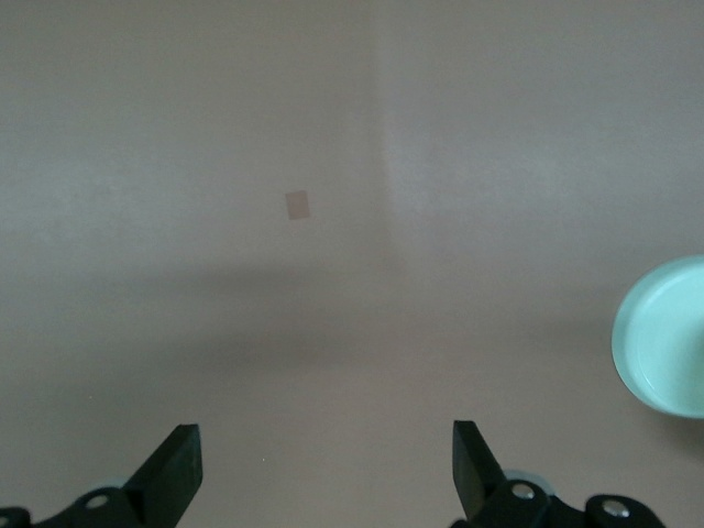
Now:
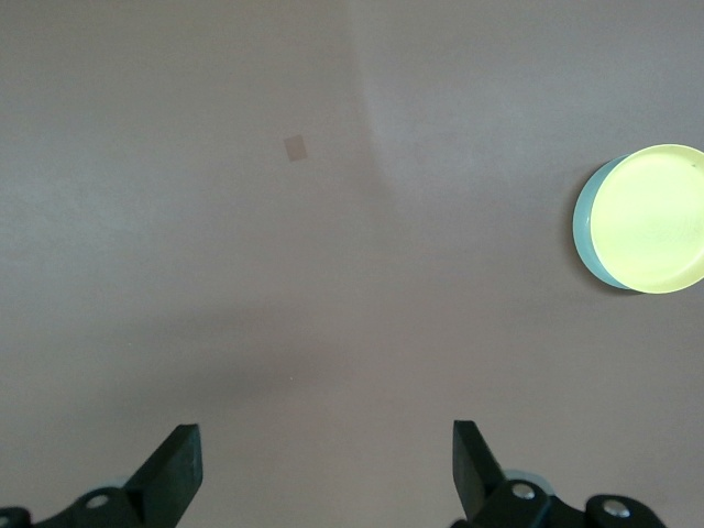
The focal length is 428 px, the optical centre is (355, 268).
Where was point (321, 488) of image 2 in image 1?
out of view
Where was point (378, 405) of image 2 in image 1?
[357, 503]
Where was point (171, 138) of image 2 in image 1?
[160, 177]
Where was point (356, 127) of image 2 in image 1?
[370, 189]
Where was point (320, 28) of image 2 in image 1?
[342, 71]
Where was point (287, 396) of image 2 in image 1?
[256, 478]
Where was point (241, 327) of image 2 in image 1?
[214, 395]
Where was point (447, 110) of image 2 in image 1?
[478, 182]
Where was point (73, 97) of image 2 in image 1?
[59, 120]
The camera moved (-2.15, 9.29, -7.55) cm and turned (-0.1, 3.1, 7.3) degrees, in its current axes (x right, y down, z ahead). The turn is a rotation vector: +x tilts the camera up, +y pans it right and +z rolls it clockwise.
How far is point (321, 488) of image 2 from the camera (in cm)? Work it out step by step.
Same point in image 1: out of view, so can't triangulate
Depth by eye ≈ 60.2 cm
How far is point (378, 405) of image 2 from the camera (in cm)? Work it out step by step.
Same point in image 1: (357, 503)
Lens distortion: small
Corrected for the turn = (357, 503) rotated by (0.1, -3.1, -7.3) degrees = (364, 501)
Parallax in y = 501 - 405 = 96 px
Pixels from centre = 501 - 268 = 233 px
Depth = (focal length · move down - pixels from centre · move ahead) / parallax = (428 · 9.29 - 233 · (-7.55)) / 96 = (3976.12 - (-1759.15)) / 96 = 5735.27 / 96 = 59.7 cm
